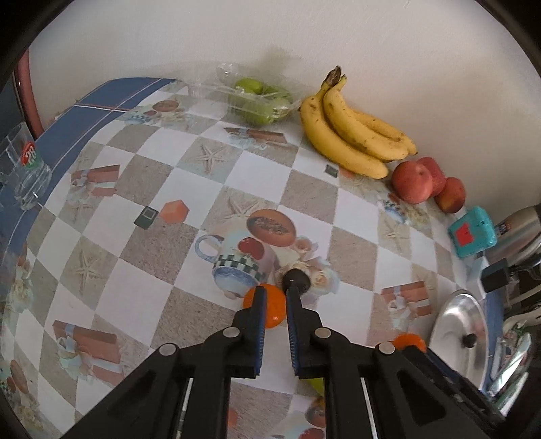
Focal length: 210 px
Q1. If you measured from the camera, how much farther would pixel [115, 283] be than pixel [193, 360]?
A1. 8.4 centimetres.

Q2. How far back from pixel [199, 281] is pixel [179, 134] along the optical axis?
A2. 6.5 centimetres.

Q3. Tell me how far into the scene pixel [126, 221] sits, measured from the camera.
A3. 17.8 centimetres.

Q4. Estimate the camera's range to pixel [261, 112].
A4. 25.9 centimetres.

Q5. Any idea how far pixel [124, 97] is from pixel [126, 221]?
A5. 33.2 centimetres.

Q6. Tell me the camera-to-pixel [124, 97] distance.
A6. 27.3 centimetres.

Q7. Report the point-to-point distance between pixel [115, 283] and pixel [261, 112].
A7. 28.0 centimetres.

